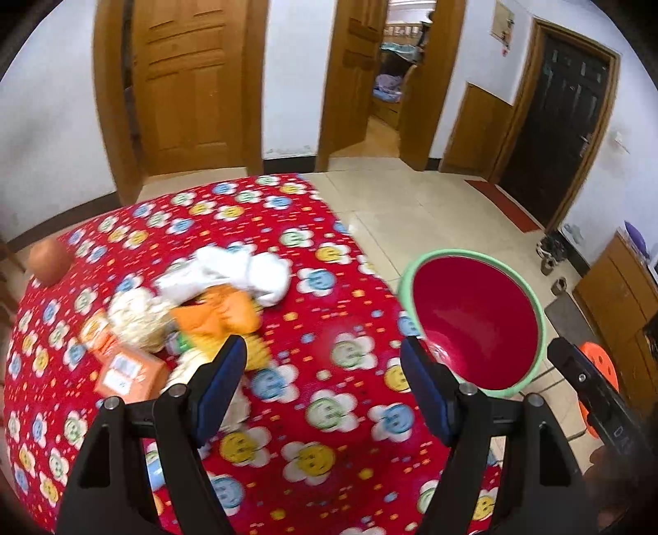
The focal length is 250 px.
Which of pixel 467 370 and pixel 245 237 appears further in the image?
pixel 467 370

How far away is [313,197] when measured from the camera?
381 millimetres

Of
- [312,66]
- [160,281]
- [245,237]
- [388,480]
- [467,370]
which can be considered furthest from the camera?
[312,66]

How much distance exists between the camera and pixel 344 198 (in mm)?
1449

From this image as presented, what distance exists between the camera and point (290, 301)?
0.806 feet

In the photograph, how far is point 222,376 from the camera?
82 millimetres

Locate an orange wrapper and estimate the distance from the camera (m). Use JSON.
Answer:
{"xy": [222, 313], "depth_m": 0.186}

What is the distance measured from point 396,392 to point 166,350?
8.19 inches

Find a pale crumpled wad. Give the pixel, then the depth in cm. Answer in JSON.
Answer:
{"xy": [138, 315], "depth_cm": 15.0}

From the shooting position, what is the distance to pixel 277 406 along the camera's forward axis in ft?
0.58

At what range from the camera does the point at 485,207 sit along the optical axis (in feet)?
5.51

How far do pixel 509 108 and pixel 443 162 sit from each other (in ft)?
3.19

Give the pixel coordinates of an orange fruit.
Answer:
(49,261)

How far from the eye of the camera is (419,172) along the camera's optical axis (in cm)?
188.5

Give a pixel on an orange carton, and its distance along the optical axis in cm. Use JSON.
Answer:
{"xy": [128, 371], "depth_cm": 12.3}

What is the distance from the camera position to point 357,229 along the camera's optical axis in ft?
4.15

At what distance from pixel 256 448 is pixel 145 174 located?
6.620 feet

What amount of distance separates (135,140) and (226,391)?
81.06 inches

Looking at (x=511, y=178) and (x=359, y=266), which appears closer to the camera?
(x=359, y=266)

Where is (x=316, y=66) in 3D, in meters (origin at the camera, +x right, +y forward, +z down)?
(-0.054, 1.065, -1.148)

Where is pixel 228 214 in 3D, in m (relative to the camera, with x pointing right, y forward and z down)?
(-0.138, 0.333, -0.082)

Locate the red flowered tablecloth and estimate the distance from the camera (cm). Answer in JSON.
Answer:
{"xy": [321, 313], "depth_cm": 23.9}
